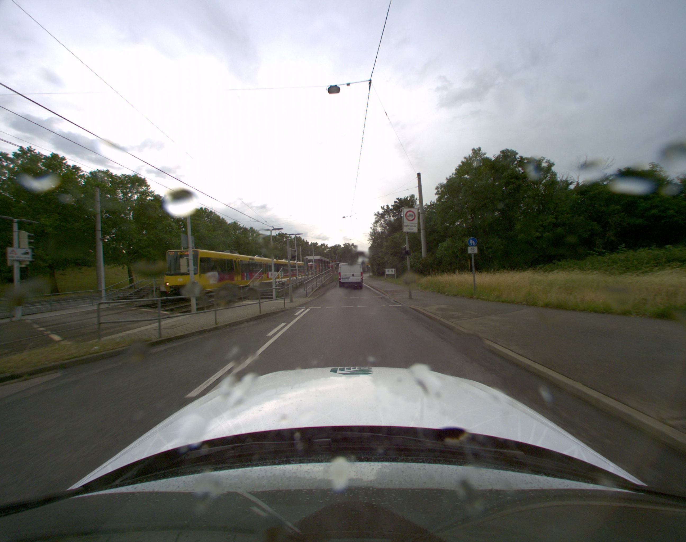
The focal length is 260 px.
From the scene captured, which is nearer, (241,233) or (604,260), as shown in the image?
(604,260)

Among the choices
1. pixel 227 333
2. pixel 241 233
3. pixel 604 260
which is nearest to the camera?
pixel 227 333

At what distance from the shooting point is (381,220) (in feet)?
141

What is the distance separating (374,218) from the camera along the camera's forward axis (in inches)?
1681

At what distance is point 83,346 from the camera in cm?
505

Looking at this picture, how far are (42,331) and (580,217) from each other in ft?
97.9

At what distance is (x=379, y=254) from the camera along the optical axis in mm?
37709

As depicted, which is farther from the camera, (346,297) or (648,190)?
(648,190)

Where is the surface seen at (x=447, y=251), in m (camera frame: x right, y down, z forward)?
(9.02, -1.61, 23.24)

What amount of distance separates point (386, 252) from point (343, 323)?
28.9m

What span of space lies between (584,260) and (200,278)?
26060mm

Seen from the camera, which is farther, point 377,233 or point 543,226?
point 377,233

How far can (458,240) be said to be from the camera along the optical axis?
2353 cm

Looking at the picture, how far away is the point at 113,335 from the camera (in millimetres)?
6212

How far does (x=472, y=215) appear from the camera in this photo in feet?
85.9

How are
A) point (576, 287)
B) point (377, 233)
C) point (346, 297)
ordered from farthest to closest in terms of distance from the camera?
1. point (377, 233)
2. point (346, 297)
3. point (576, 287)

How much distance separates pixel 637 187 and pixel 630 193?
27.8 inches

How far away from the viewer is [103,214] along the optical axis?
32712 millimetres

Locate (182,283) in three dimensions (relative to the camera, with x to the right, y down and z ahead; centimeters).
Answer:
(-1121, 90, 1739)

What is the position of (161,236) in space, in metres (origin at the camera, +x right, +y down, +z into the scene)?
(-28.15, -4.98, 38.80)

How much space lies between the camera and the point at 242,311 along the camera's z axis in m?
9.73

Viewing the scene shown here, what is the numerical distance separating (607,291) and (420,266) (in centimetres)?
1985

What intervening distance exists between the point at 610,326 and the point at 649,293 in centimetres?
357
